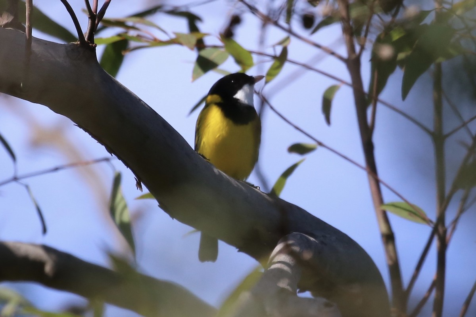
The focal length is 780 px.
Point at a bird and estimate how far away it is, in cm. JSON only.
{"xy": [229, 137], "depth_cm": 67.1}
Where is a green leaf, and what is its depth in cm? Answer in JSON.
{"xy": [121, 212], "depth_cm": 56.6}
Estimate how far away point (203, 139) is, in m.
0.68
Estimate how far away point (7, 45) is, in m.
0.41
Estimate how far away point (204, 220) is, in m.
0.46
